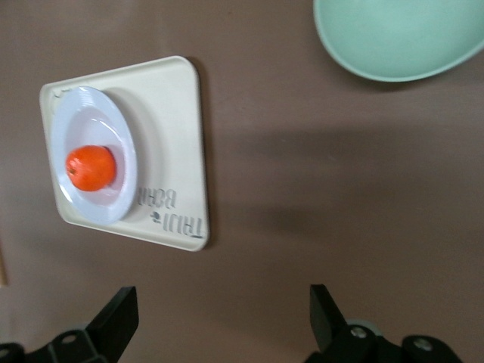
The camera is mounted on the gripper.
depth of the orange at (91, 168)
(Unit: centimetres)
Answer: 44.8
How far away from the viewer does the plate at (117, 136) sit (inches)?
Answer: 18.5
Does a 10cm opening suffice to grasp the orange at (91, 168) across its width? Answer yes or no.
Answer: Yes
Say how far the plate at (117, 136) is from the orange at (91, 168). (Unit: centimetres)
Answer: 6.5
